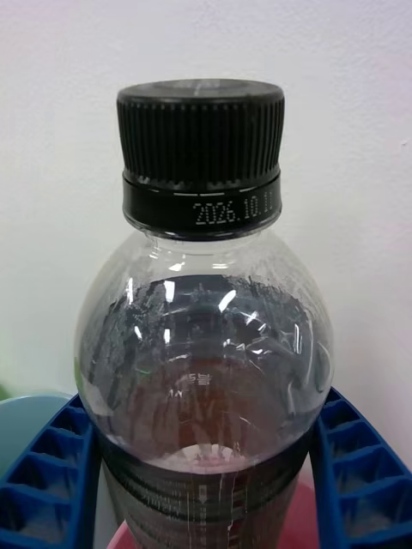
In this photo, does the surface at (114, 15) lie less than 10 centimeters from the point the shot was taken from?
No.
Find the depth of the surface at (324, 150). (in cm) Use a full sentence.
From the lens, the surface at (324, 150) is about 20.3 centimeters away.
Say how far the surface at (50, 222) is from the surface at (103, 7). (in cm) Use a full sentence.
Measured point to point, the surface at (50, 222) and the surface at (103, 7) are 15.3 centimeters apart.
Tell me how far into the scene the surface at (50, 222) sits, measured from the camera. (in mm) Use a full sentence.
Along the camera's viewing axis, the surface at (50, 222) is 273 millimeters out.
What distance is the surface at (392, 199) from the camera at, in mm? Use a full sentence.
The surface at (392, 199) has a depth from the camera of 202 millimeters.
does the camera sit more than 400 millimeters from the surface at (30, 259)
No.
